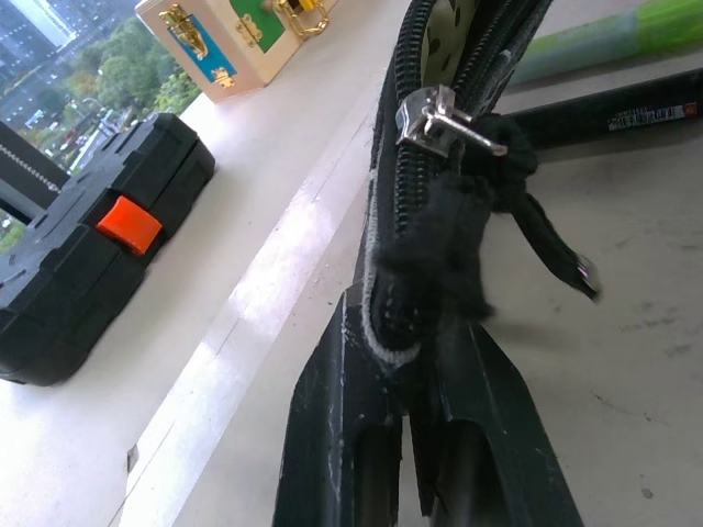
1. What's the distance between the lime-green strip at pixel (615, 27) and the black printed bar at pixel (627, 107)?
6.1cm.
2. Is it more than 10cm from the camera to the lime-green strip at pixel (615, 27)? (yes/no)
Yes.
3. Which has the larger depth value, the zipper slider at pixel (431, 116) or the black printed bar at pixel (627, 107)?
The black printed bar.
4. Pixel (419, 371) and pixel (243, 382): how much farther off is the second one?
12.4cm.
